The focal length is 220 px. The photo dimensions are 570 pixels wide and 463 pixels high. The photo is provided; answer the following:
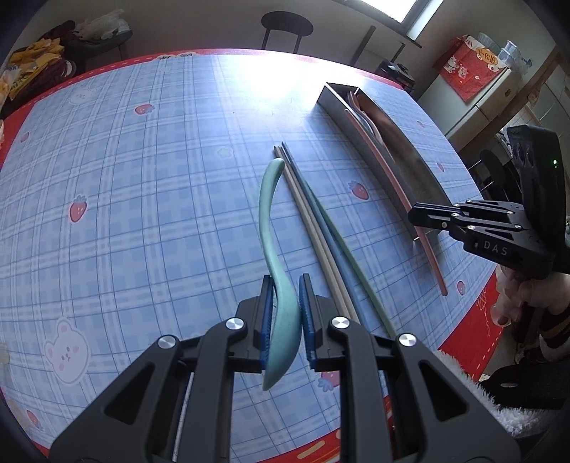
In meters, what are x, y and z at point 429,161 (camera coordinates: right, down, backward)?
(0.305, -0.141, -0.376)

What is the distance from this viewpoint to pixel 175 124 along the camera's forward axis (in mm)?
224

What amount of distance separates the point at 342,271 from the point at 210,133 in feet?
0.695

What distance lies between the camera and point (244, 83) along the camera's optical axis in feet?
0.976

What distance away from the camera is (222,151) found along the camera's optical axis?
0.226 m

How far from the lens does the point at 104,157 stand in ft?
0.582

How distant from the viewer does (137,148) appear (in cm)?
19.5

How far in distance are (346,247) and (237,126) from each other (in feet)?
0.629

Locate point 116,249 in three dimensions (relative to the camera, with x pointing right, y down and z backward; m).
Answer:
(-0.148, 0.018, -0.151)

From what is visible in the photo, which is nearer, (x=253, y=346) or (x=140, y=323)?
(x=253, y=346)

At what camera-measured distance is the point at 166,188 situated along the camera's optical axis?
7.42 inches

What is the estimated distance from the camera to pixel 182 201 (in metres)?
0.188

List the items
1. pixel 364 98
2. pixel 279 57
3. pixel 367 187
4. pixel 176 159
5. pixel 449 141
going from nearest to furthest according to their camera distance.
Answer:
pixel 176 159 < pixel 367 187 < pixel 364 98 < pixel 279 57 < pixel 449 141

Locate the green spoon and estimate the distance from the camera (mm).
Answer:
[285,308], 101 mm

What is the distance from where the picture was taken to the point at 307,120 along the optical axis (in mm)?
294

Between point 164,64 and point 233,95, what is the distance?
188 mm

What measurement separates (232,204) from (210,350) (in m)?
0.156

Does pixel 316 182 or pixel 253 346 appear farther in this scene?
pixel 316 182
